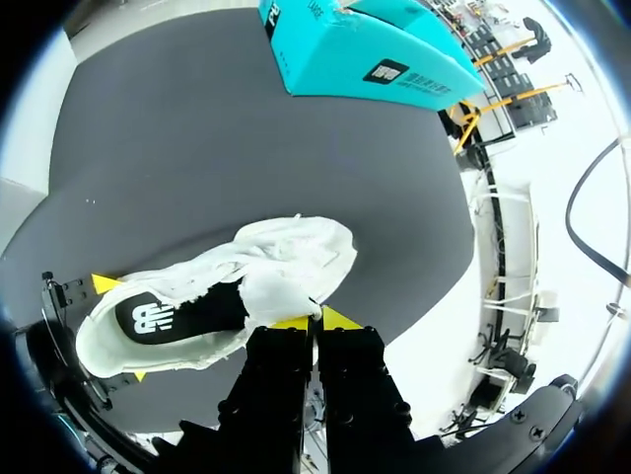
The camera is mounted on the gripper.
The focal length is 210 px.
> Using depth, how far is the spot at pixel (489,225) from the spot at pixel (166,358)? Roughly is fine.
3.0 meters.
> Using depth, how far is the spot at pixel (464,154) from the spot at pixel (409,151)? Roughly is fine.
1.9 meters.
> Using depth, how far is the spot at pixel (495,207) from the spot at pixel (335,132)? Roughly is fine.
3.1 meters.
> how about the spot at pixel (464,154), is it farther than 0.96 meters from the camera
True or false?
True.
> Between the spot at pixel (409,151) and the spot at pixel (335,132), which is further from where the shot was taken?
The spot at pixel (409,151).
